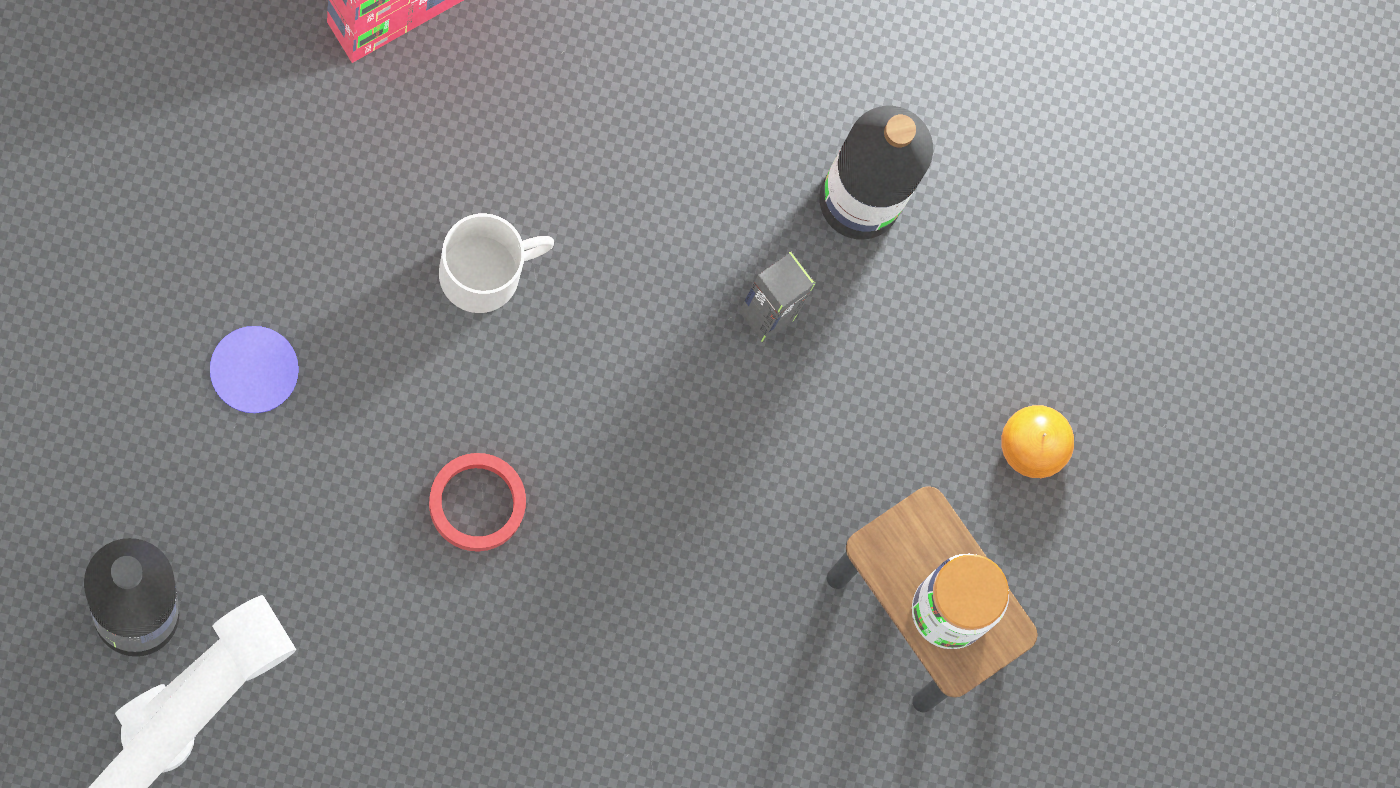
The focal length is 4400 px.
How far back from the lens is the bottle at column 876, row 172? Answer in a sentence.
The depth is 14.5 ft.

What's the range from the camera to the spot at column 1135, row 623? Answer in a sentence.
That's 15.2 ft.

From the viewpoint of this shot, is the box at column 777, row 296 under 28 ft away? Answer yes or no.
yes

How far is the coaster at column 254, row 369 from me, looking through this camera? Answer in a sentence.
The depth is 15.0 ft.

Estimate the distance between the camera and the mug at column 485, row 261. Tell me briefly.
Roughly 15.2 ft.

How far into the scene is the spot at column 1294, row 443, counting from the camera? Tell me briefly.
About 15.4 ft from the camera.

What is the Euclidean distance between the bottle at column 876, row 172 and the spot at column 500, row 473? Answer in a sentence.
The distance is about 1.7 ft.

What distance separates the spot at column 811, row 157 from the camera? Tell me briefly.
Somewhere near 15.4 ft.

